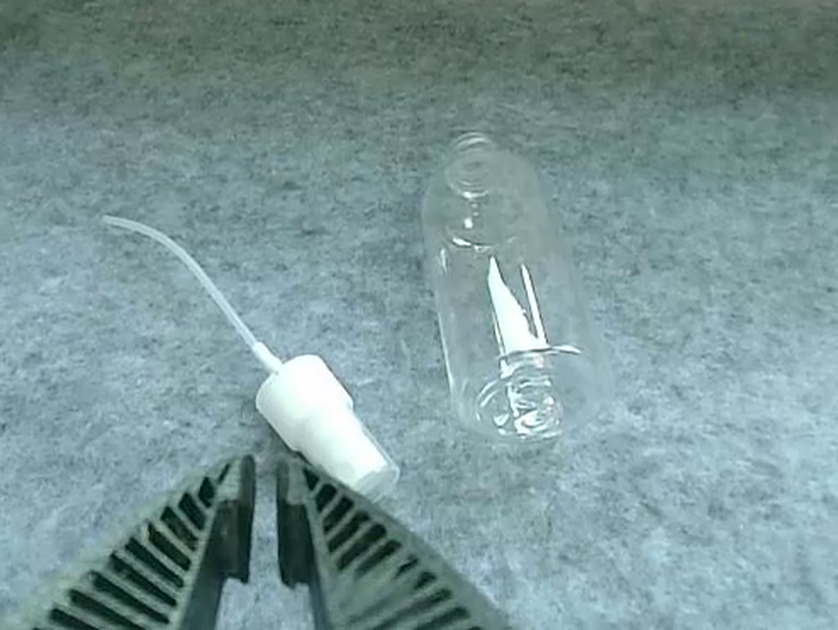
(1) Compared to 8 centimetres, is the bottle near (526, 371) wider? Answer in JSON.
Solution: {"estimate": false}
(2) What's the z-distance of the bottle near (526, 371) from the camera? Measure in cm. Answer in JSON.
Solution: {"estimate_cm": 23.3}
